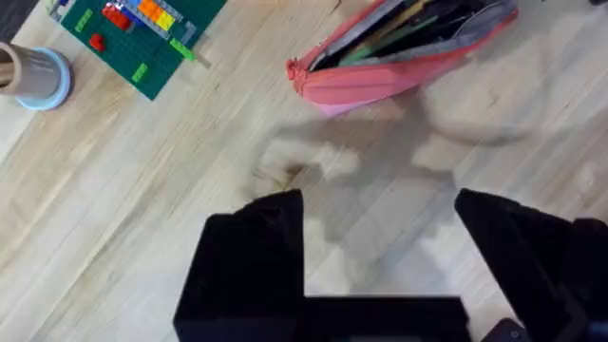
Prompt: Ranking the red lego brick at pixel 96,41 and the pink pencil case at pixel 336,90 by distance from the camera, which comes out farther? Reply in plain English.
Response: I'd go with the red lego brick.

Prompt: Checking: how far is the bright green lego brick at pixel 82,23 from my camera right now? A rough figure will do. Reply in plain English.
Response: I'd say 0.44 m.

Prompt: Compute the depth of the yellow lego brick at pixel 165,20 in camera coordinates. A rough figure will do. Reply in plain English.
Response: The yellow lego brick at pixel 165,20 sits about 0.37 m away.

